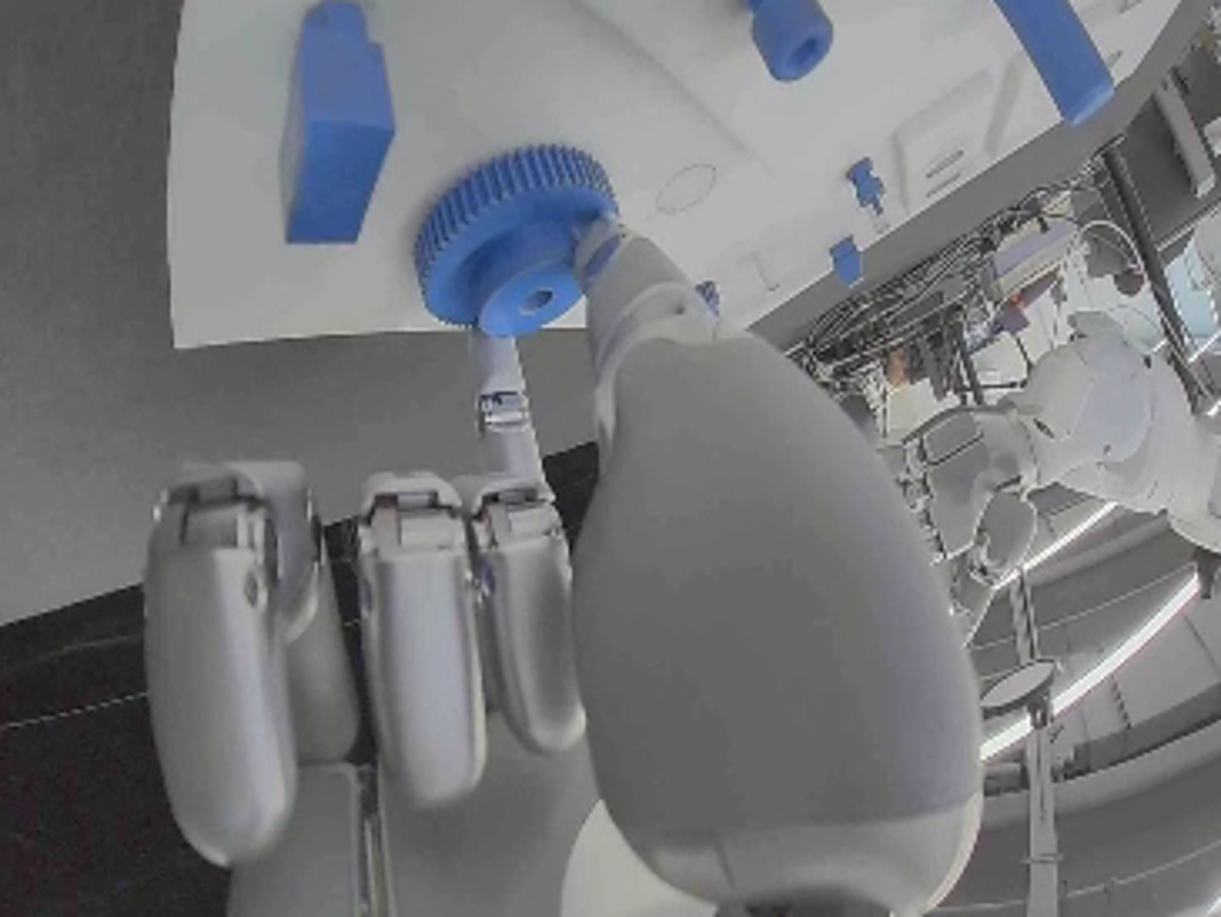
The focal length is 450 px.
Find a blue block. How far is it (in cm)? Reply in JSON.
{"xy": [332, 122], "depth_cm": 4.5}
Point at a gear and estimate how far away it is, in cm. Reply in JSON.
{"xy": [516, 245], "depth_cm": 10.8}
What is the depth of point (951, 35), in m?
0.089
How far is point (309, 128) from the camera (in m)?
0.044
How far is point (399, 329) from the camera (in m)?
0.149
